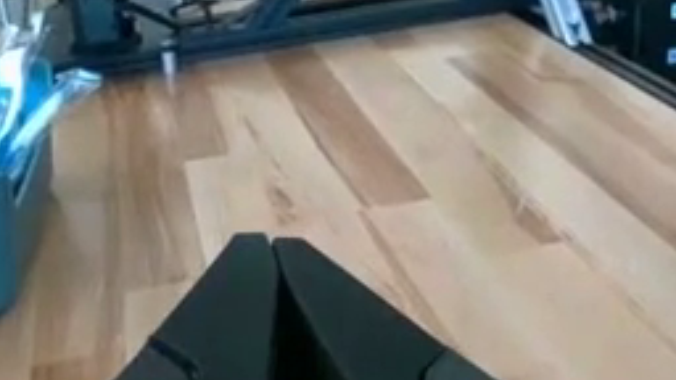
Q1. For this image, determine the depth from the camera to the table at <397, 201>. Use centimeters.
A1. 49.9 centimeters

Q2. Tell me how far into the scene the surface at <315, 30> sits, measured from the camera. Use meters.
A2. 0.766 meters

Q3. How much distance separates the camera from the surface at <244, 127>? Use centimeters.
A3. 60.7 centimeters

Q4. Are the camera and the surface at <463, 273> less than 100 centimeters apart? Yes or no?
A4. yes

